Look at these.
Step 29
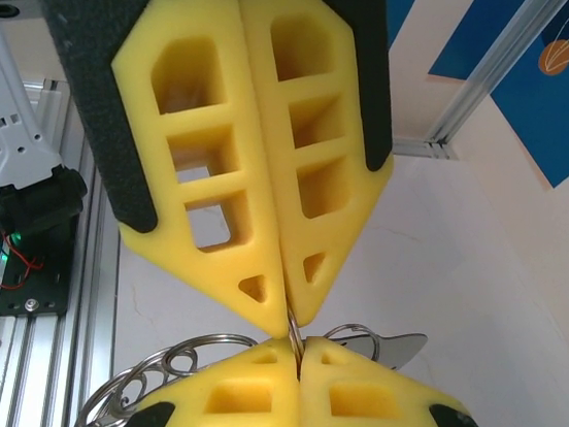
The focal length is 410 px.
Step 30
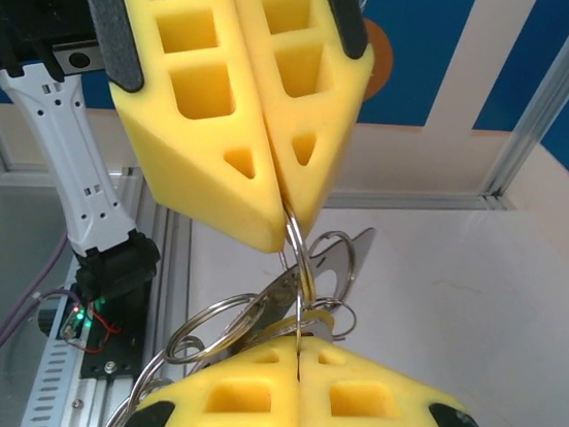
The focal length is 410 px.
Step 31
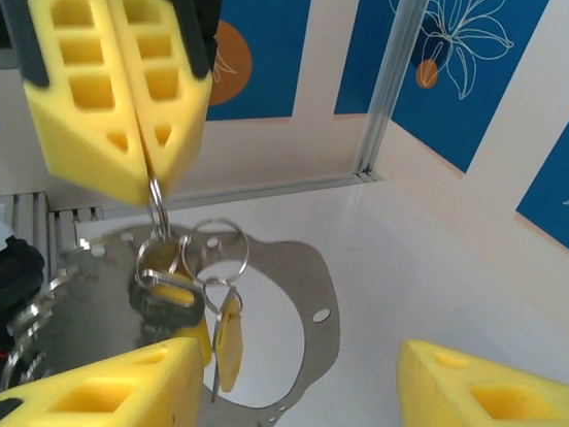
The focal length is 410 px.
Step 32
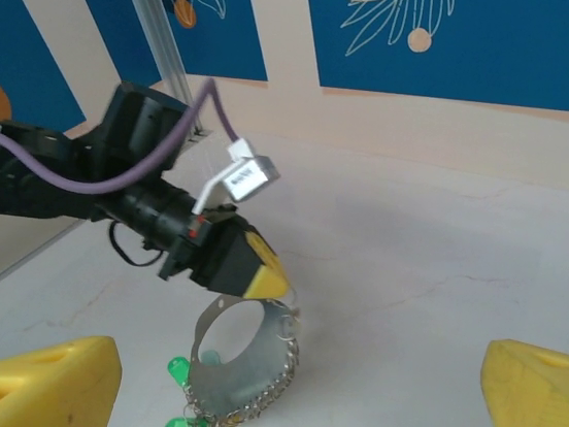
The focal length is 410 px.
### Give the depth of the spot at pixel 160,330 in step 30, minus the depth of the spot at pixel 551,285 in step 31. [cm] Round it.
-12 centimetres

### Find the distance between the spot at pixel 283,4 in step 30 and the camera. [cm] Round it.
around 8 centimetres

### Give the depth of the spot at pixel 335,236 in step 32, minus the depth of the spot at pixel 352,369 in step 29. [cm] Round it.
54 centimetres

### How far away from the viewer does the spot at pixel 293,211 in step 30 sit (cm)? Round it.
around 7 centimetres

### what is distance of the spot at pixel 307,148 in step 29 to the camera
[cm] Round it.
around 8 centimetres

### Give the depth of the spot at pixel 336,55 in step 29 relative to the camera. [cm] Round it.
around 7 centimetres

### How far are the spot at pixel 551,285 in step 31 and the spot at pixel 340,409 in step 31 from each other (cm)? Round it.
around 44 centimetres

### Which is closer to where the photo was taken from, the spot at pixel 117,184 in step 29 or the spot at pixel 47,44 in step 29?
the spot at pixel 117,184 in step 29

